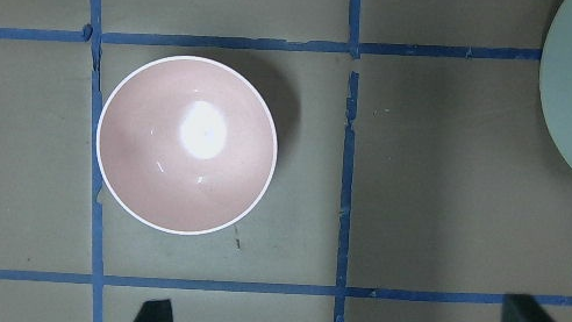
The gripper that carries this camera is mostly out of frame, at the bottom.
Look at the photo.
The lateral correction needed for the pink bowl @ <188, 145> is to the left.
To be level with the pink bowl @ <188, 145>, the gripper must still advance 13.8 inches.
